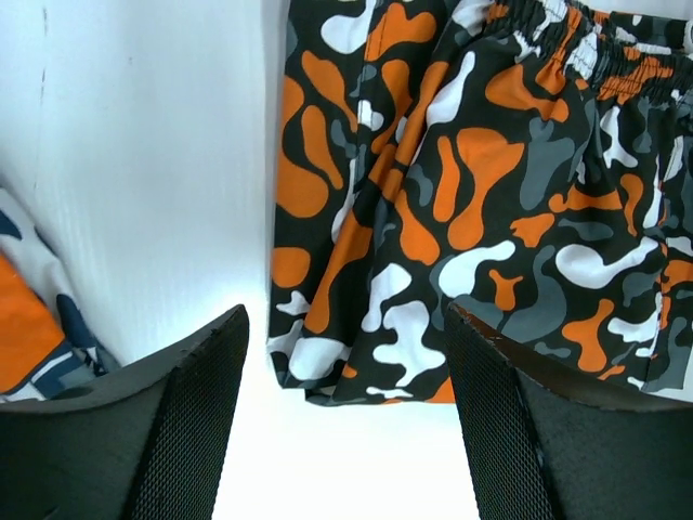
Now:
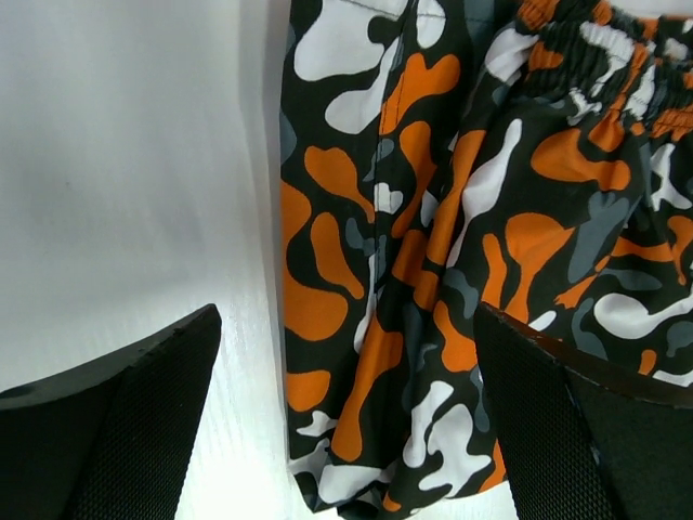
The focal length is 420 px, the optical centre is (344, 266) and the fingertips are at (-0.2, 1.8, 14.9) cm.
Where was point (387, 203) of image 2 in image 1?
[368, 119]
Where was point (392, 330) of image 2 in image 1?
[364, 225]
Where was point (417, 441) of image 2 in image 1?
[373, 307]
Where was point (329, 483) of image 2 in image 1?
[299, 357]
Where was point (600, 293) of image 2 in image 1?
[561, 242]
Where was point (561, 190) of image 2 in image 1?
[508, 114]
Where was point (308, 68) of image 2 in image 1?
out of view
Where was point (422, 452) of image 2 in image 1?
[377, 318]
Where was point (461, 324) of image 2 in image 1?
[417, 210]
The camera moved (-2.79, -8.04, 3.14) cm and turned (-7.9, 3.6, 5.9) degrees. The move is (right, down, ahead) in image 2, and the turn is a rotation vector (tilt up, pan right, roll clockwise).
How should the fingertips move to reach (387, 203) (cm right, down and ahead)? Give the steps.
Match in image 1: (368, 119)
Lens distortion: small
Without the rotation = (368, 119) rotated by (7.9, -3.6, -5.9) degrees = (323, 50)
Disparity in y = 50 - 203 = -153 px
Pixels from centre = 50 - 266 = -216 px
Depth = (focal length × move down - pixels from centre × move ahead) / disparity = (420 × (-8.04) - (-216) × 3.14) / (-153) = (-3376.8 - (-678.24)) / (-153) = -2698.56 / (-153) = 17.6 cm
Right of the camera = (x - centre x) × depth / focal length = (387 - 344) × 17.6 / 420 = 1.8 cm
Down from the camera = (y - centre y) × depth / focal length = (203 - 266) × 17.6 / 420 = -2.6 cm
Offset = (right, down, depth) - fingertips = (1.8, -2.6, 17.6) - (-0.2, 1.8, 14.9) = (2.0, -4.4, 2.7) cm
Between the fingers? no
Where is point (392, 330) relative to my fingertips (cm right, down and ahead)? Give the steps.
Match in image 1: (364, 225)
Lens distortion: small
Without the rotation = (364, 225) rotated by (7.9, -3.6, -5.9) degrees = (330, 165)
Disparity in y = 165 - 330 = -165 px
Pixels from centre = 165 - 266 = -101 px
Depth = (focal length × move down - pixels from centre × move ahead) / disparity = (420 × (-8.04) - (-101) × 3.14) / (-165) = (-3376.8 - (-317.14)) / (-165) = -3059.66 / (-165) = 18.5 cm
Right of the camera = (x - centre x) × depth / focal length = (392 - 344) × 18.5 / 420 = 2.1 cm
Down from the camera = (y - centre y) × depth / focal length = (330 - 266) × 18.5 / 420 = 2.8 cm
Offset = (right, down, depth) - fingertips = (2.1, 2.8, 18.5) - (-0.2, 1.8, 14.9) = (2.3, 1.0, 3.6) cm
Between the fingers? no
